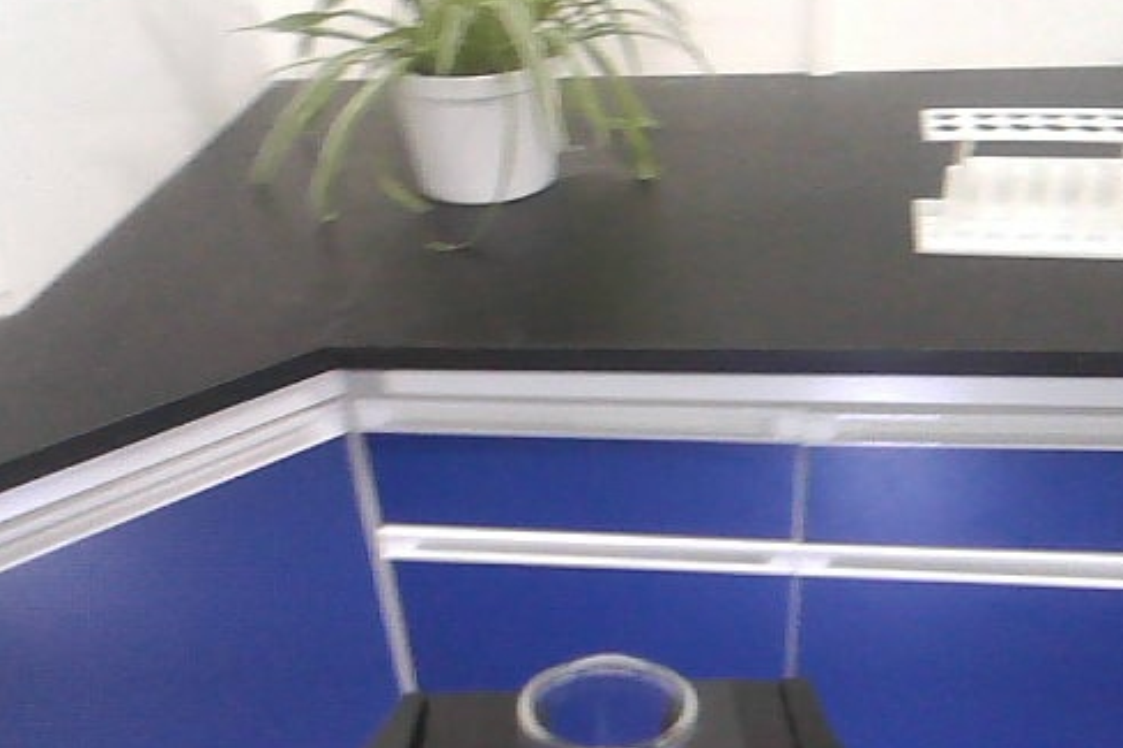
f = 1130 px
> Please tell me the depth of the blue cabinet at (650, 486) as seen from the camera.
988 mm
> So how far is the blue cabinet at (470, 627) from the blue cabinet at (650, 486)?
251 mm
